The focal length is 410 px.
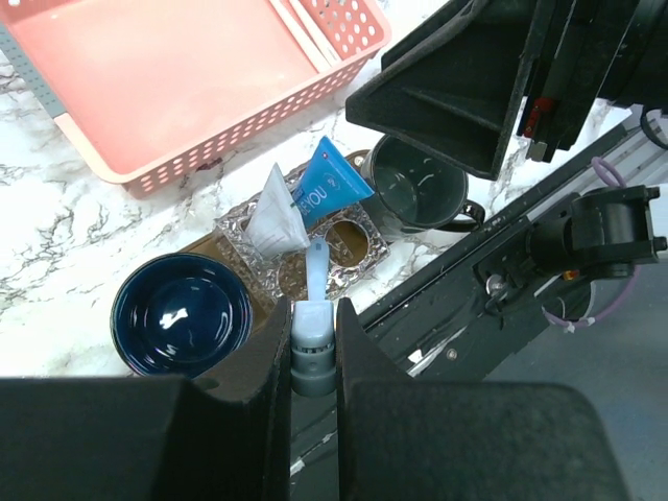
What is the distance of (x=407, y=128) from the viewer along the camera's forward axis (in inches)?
7.56

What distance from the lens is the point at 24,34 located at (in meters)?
0.364

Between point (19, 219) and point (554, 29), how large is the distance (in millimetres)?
405

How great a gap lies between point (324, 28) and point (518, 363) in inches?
17.40

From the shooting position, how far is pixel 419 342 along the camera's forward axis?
0.444m

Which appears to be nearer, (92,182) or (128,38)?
(92,182)

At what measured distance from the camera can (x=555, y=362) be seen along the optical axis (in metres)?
0.494

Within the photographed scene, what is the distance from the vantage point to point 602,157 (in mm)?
579

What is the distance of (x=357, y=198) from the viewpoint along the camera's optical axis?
0.262m

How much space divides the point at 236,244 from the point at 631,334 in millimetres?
539

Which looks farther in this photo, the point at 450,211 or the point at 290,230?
the point at 450,211

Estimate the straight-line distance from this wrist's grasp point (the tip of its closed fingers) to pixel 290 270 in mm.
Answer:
157

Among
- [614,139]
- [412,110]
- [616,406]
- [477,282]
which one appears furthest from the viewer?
[614,139]

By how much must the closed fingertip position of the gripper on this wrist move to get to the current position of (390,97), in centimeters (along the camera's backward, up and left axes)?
(-3.5, 9.0, -3.1)

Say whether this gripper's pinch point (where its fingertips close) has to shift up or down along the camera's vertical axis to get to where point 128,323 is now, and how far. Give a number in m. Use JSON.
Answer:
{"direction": "down", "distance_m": 0.027}

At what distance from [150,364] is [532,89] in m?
0.273

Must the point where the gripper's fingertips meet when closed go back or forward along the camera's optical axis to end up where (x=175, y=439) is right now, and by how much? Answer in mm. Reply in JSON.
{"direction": "back", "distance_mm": 107}

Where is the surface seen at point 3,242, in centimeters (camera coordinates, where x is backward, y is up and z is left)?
(-33.8, 1.1, 27.9)

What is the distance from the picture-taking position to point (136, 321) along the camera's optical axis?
29.1cm

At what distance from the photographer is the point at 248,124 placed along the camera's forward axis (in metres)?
0.365

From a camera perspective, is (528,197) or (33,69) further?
(528,197)

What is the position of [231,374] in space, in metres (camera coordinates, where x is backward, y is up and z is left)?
(-0.082, -0.024, 0.021)

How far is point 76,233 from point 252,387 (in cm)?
35.7

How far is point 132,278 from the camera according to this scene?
0.263 m

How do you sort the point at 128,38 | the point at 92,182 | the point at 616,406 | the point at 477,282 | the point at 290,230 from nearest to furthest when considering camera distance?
the point at 290,230 → the point at 92,182 → the point at 128,38 → the point at 477,282 → the point at 616,406

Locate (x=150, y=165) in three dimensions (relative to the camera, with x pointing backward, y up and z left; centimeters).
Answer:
(-30.4, 6.7, 13.9)

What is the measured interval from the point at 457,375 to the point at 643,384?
0.286 m
